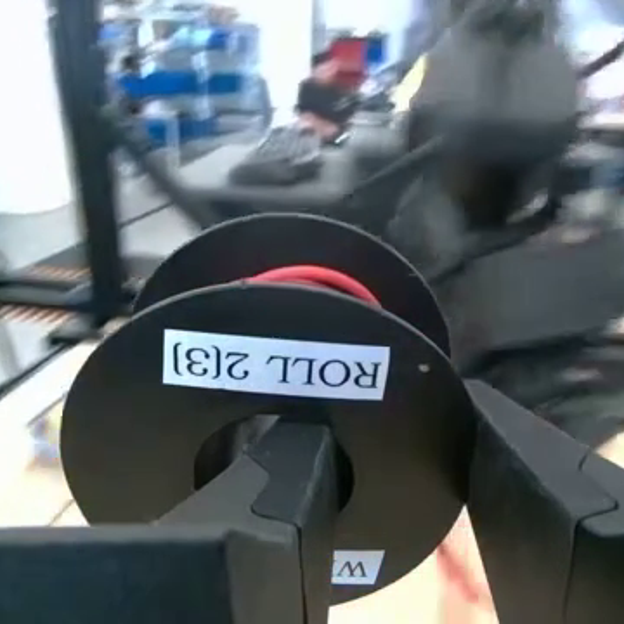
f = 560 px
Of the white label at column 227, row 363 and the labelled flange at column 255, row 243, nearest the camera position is the white label.
